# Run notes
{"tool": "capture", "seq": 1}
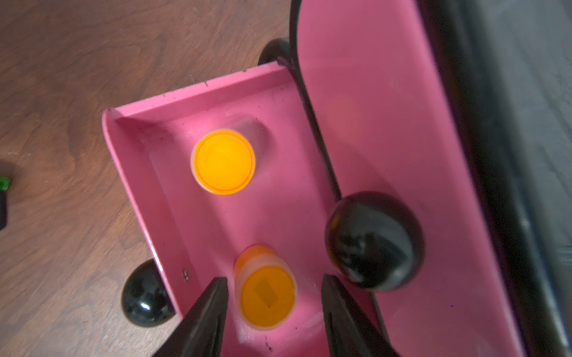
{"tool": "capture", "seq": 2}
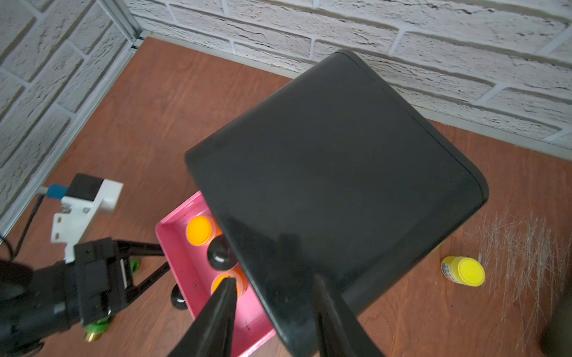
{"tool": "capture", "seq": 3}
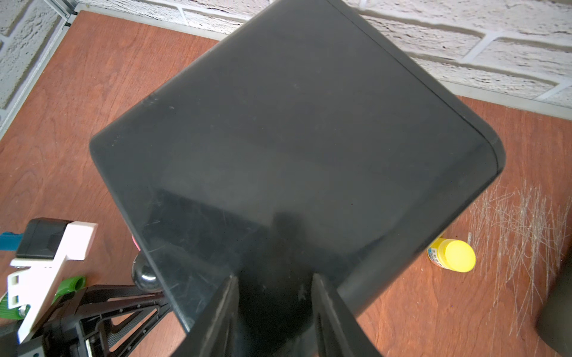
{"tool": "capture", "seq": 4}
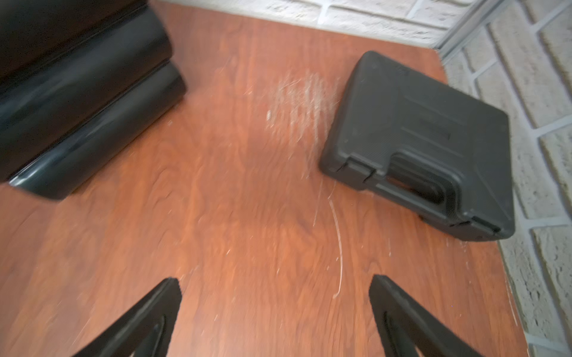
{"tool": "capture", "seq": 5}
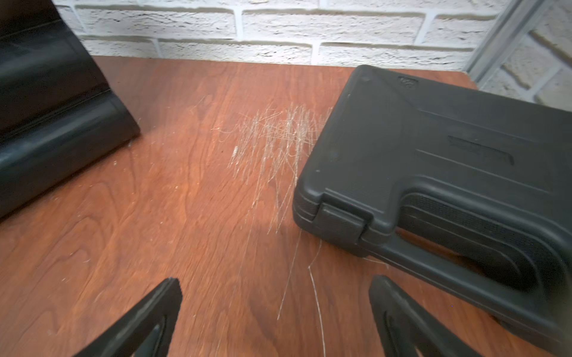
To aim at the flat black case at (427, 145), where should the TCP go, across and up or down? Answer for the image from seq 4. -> Go 192 mm to the right and 5 mm up.
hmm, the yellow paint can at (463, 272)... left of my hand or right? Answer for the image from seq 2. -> Easy: right.
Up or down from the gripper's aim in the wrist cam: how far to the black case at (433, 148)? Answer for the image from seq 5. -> Roughly 36 mm up.
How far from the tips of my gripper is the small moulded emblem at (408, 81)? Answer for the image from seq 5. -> I'd put it at 222 mm.
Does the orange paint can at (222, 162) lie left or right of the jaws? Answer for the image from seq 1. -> left
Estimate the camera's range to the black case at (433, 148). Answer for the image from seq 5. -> Depth: 156 mm.
